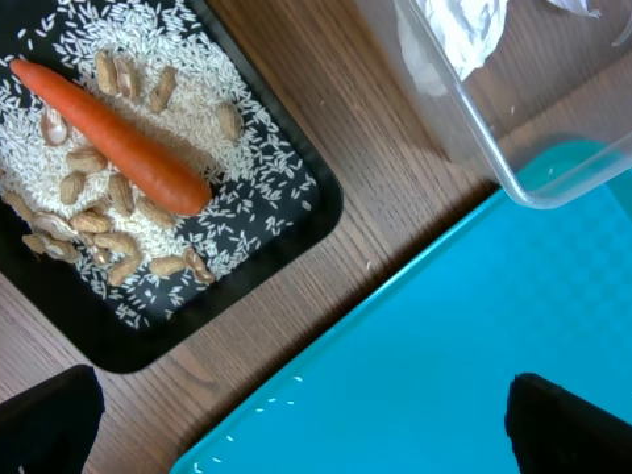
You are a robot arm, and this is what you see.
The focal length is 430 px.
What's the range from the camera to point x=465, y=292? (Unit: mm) about 308 mm
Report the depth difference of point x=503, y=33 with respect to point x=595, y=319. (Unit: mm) about -52 mm
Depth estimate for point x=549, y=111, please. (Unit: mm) about 284 mm
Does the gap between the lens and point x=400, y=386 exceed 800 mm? no
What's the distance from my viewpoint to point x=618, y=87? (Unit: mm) about 285 mm
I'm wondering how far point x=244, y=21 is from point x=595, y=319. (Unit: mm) about 323 mm
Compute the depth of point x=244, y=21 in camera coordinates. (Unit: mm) about 256 mm
